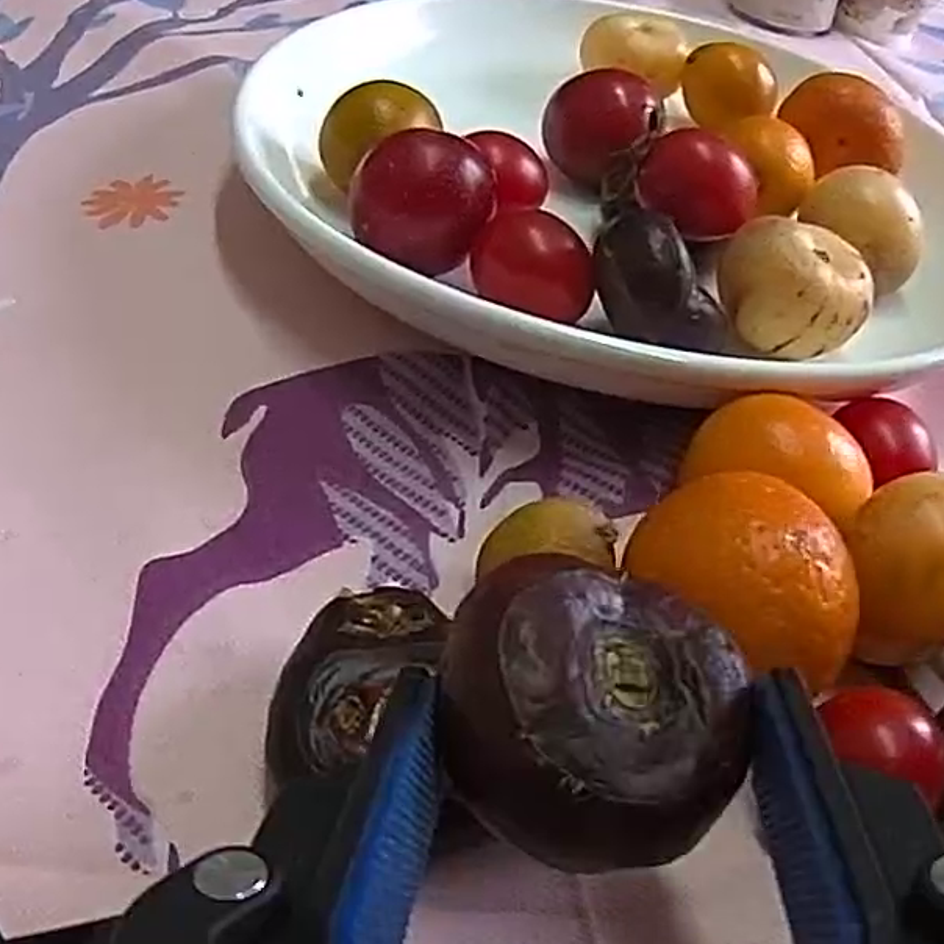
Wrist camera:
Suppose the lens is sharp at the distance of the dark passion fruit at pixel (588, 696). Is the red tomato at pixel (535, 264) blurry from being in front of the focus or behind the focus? behind the focus
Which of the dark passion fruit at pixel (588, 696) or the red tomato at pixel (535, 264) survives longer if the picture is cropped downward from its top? the dark passion fruit
